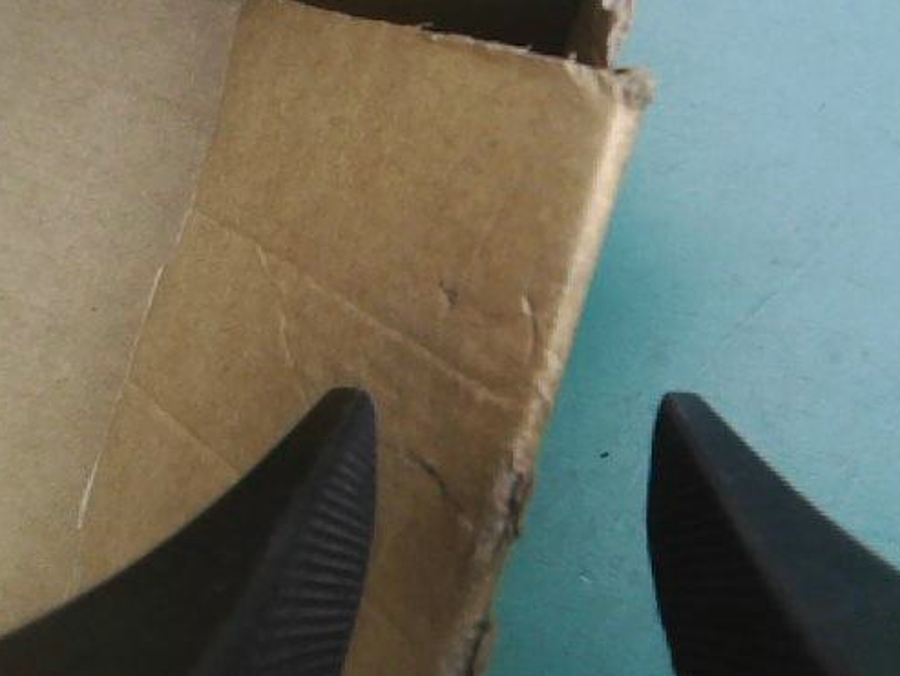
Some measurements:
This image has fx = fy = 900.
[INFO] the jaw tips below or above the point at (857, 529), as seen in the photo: Above.
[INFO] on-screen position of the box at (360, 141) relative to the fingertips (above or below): Above.
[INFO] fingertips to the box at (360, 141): 61 millimetres.
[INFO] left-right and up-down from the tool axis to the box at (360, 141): Left 26 millimetres; up 31 millimetres.
